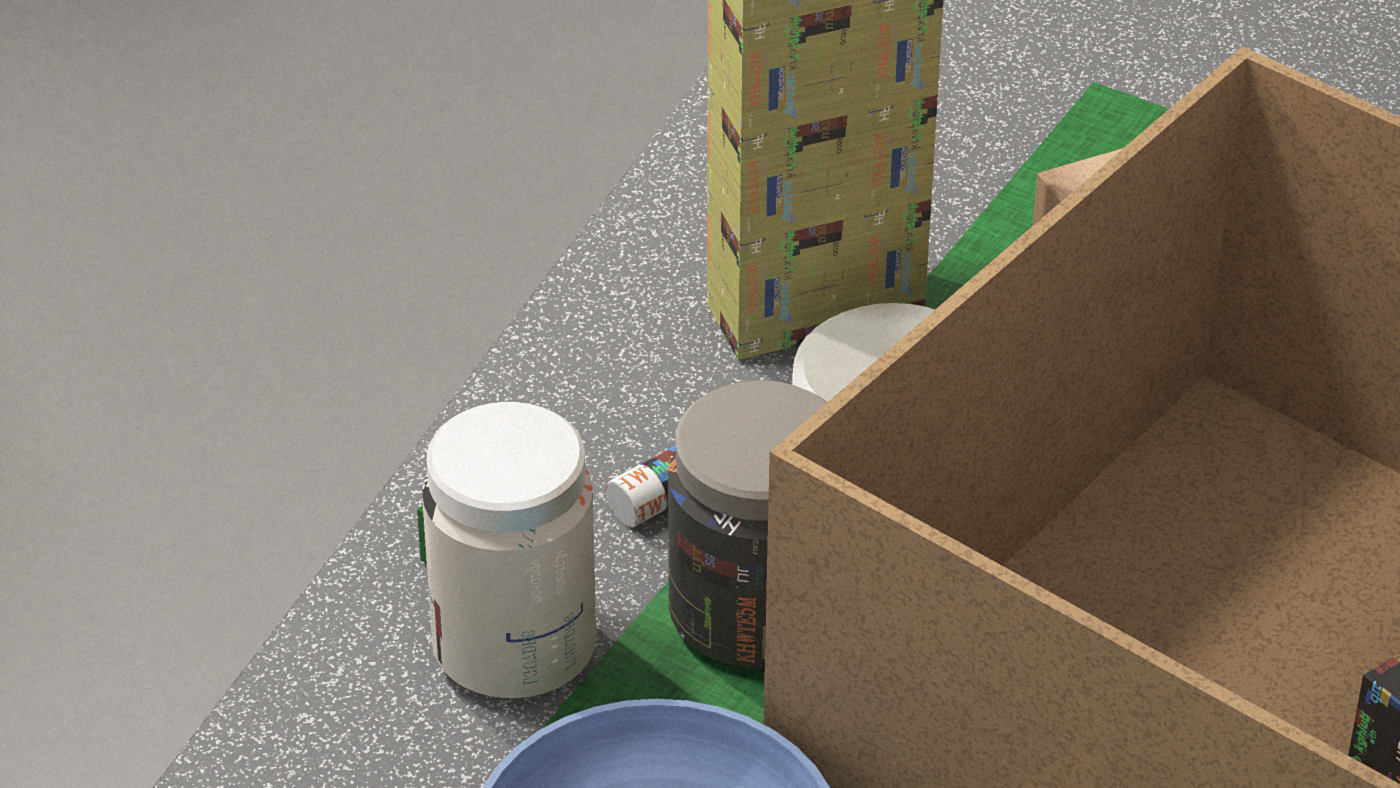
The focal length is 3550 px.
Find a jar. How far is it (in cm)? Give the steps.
Position in the image: (510, 550)
Endpoints: (505, 402), (512, 697)
Size in the image = sqrt((512 - 505)^2 + (697 - 402)^2) = 295 px
Actual size ≈ 11.5 cm
Distance = focal length * actual size / size in the image = 3550 * 11.5 / 295 = 138.4 cm
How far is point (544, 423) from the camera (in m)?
1.33
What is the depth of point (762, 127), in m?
1.43
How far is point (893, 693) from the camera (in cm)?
125.1
